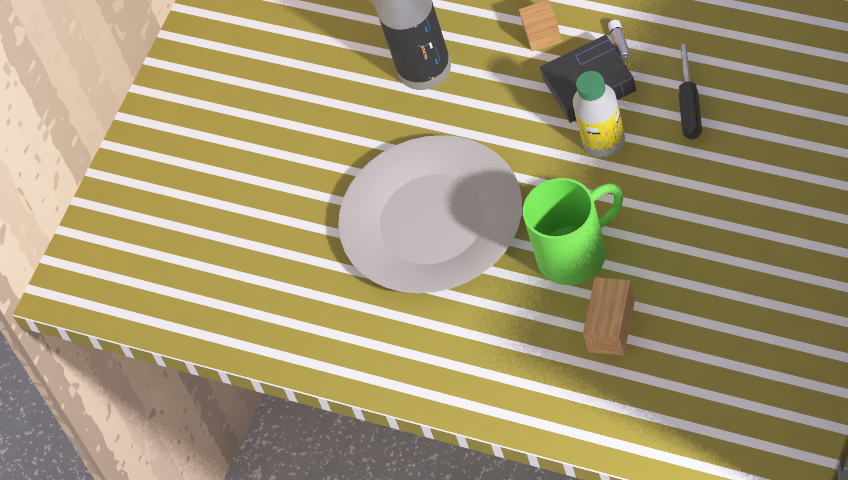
I want to know how far the box at <582, 62> is from the camera. Tell me briefly. Answer: 3.08m, roughly.
I want to know how far the screwdriver at <689, 102> is from the camera. Tell me briefly. Answer: 3.03m, roughly.
I want to know how far the spot at <305, 10> is from the camera. Tell me briefly. Answer: 3.23m, roughly.
I want to know how far the bottle at <598, 116> is from the camera. Tell me briefly. Answer: 2.98m, roughly.
